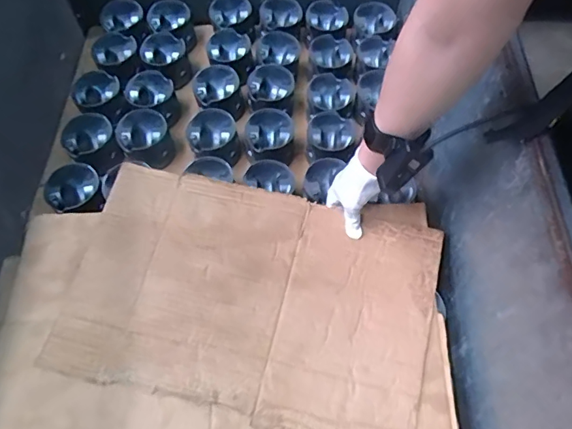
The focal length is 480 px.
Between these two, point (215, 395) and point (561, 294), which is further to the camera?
point (215, 395)

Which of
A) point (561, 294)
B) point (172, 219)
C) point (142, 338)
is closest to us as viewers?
point (561, 294)

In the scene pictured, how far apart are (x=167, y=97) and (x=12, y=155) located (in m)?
0.455

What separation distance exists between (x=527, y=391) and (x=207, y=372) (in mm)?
371

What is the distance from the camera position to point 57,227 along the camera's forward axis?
0.718 metres

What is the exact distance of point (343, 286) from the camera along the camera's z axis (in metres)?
0.673

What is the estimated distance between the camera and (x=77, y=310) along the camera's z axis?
2.217 ft

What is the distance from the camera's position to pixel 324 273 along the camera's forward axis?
680mm

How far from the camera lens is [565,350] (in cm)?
41.5

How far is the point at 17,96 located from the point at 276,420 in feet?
2.645

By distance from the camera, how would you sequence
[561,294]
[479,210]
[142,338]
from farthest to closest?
[142,338] → [479,210] → [561,294]

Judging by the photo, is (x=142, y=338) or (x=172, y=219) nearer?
(x=142, y=338)

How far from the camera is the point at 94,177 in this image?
0.805m

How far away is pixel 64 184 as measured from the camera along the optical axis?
800 mm

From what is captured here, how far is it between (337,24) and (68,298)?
728 millimetres

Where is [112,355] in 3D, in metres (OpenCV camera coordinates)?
(-0.225, 0.183, 0.641)

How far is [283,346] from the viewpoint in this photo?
2.101ft

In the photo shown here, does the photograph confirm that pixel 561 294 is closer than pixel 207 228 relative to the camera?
Yes

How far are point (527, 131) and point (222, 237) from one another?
42.3 cm

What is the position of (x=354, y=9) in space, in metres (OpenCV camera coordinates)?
(0.146, -0.432, 0.993)

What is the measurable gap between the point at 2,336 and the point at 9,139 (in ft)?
1.820

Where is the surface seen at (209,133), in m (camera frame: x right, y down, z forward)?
(-0.134, -0.144, 0.855)

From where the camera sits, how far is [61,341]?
0.653 metres
